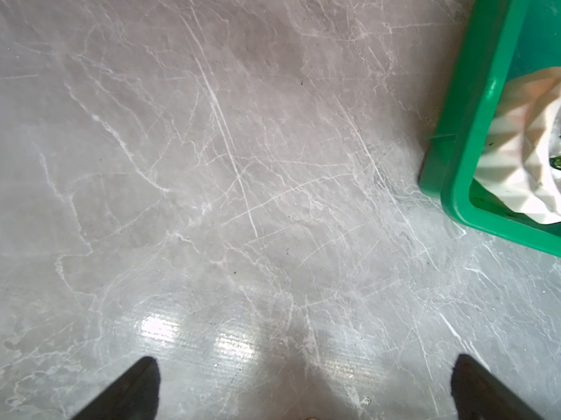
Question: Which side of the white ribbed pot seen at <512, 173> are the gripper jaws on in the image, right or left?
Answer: left

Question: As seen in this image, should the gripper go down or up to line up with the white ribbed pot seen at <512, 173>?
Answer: up

